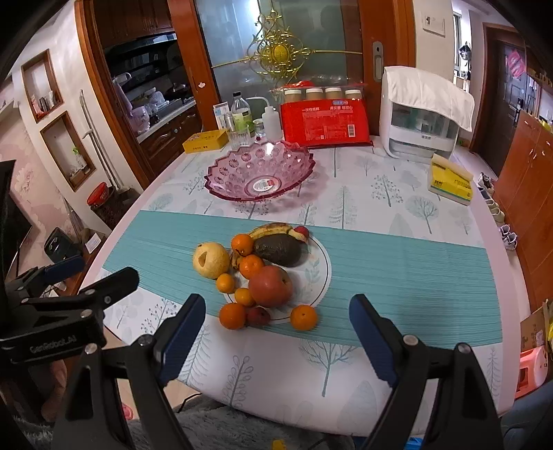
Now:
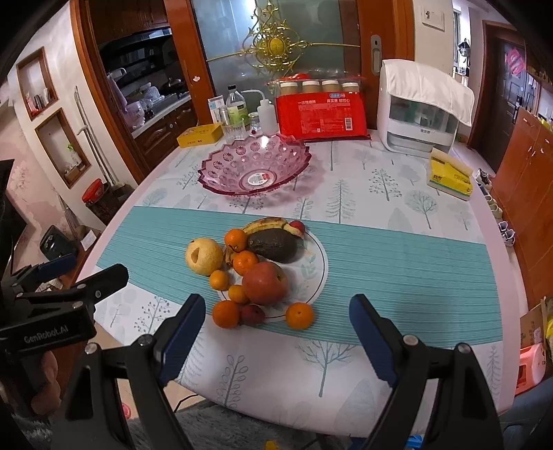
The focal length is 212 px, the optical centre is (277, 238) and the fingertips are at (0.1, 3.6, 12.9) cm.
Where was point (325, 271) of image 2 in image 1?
[328, 275]
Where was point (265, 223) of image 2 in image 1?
[270, 228]
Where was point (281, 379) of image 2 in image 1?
[285, 379]
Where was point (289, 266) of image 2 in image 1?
[294, 270]
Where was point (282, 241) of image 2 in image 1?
[287, 246]
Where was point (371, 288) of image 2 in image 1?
[372, 292]
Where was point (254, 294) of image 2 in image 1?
[260, 297]
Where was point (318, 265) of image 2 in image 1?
[321, 269]
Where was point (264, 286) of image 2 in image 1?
[269, 289]
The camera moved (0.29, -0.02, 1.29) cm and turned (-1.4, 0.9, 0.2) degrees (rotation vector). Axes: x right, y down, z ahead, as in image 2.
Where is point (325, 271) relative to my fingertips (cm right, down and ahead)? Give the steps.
In image 1: (328, 275)
Lens distortion: small
With the camera's turn undone = (328, 275) rotated by (1.4, -0.9, -0.2) degrees = (324, 269)
Shift in y = 269 - 271 = -2 px, too small to triangulate
Depth by eye ≈ 35.2 cm
Right of the camera ≈ 8.2 cm
Down from the camera ≈ 5.7 cm
From the fingertips = (right, down, depth) - fingertips = (8.2, 5.7, 35.2) - (0.1, 3.6, 12.9) = (8.1, 2.1, 22.3) cm
Would the fingertips close on that exact spot? no
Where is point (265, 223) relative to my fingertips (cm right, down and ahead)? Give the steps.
In image 1: (270, 228)
Lens distortion: small
With the camera's turn undone = (270, 228) rotated by (1.4, -0.9, -0.2) degrees = (267, 223)
Shift in x = 267 - 265 = 2 px, too small to triangulate
Depth by eye ≈ 38.8 cm
Right of the camera = (x - centre x) * depth / focal length = (265 - 277) * 38.8 / 212 = -2.2 cm
Down from the camera = (y - centre y) * depth / focal length = (223 - 238) * 38.8 / 212 = -2.7 cm
From the fingertips = (right, down, depth) - fingertips = (-2.2, -2.7, 38.8) - (0.1, 3.6, 12.9) = (-2.3, -6.3, 25.9) cm
Would the fingertips close on that exact spot? no
